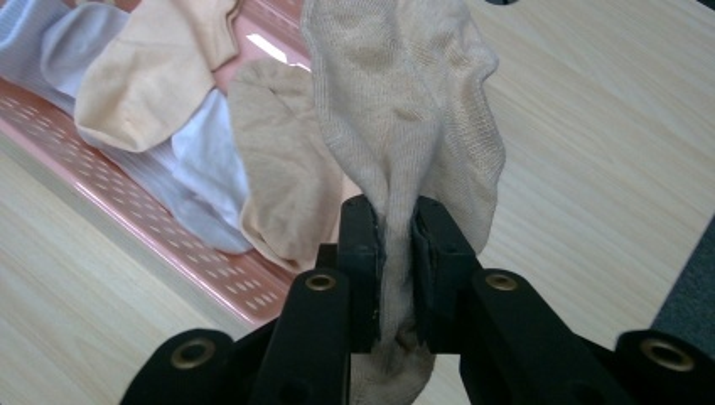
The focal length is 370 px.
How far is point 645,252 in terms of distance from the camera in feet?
0.964

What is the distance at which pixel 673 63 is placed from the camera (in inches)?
12.78

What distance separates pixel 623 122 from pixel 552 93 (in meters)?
0.065

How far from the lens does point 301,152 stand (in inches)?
10.96

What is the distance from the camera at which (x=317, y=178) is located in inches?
10.88

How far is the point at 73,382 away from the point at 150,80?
24.2 cm

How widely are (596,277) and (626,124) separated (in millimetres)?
137

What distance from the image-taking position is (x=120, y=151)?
0.971 ft

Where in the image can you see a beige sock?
(405,110)

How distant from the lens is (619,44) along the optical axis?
328 mm

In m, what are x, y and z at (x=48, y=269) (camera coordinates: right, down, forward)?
(-0.250, 0.054, 0.294)

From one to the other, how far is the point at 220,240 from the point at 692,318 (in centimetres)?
124.8

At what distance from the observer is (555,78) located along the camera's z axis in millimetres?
322

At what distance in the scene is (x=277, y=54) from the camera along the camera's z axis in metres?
0.316

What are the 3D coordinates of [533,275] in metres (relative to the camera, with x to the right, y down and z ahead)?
(0.140, 0.059, 0.290)

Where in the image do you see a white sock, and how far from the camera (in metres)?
[208,161], 0.271 metres

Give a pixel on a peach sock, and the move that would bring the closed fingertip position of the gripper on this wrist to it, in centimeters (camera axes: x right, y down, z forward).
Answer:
[145,80], offset (-17.7, -10.4, 17.8)
